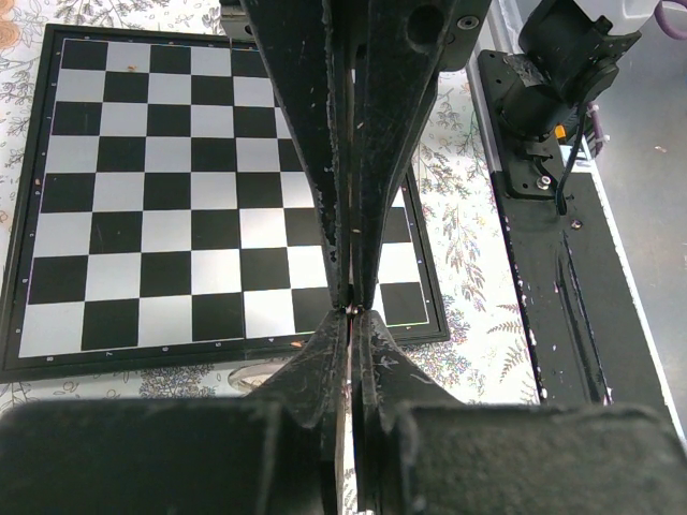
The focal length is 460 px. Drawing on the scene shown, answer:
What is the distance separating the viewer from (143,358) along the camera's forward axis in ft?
1.041

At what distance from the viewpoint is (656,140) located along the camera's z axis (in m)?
0.540

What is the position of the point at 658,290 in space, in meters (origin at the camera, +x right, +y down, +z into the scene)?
(0.316, 0.033, 0.445)

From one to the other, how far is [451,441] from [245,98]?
17.17 inches

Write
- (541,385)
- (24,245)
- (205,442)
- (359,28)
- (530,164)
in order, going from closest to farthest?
(205,442) < (359,28) < (24,245) < (541,385) < (530,164)

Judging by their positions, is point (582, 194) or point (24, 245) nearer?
point (24, 245)

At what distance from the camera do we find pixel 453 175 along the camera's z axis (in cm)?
46.0

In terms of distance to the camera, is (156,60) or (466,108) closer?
(156,60)

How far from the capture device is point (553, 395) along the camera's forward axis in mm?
380

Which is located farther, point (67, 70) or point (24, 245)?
point (67, 70)

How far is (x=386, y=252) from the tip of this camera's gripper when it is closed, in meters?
0.240

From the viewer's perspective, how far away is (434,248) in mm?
420

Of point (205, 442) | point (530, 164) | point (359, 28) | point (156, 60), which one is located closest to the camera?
point (205, 442)

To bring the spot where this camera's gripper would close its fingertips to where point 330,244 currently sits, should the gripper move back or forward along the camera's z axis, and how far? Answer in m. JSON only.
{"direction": "back", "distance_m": 0.025}

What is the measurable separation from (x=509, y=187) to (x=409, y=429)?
18.34 inches

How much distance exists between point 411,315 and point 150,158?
0.810ft

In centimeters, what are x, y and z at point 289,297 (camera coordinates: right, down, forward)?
(-4.1, 3.1, 35.3)

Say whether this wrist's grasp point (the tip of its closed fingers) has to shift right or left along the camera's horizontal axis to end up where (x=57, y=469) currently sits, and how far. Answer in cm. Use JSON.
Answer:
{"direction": "left", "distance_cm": 2.3}

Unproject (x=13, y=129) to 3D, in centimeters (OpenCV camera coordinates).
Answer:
(-27.4, -10.7, 39.3)

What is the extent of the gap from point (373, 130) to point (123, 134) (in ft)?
1.140

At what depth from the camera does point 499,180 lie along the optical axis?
465 millimetres

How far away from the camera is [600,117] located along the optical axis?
537 millimetres

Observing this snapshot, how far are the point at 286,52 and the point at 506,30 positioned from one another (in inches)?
22.74

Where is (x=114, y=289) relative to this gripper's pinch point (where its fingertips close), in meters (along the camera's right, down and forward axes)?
(-0.167, 0.002, 0.184)

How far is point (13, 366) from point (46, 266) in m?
0.070

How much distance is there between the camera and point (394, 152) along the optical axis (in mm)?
107

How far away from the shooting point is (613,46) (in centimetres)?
36.6
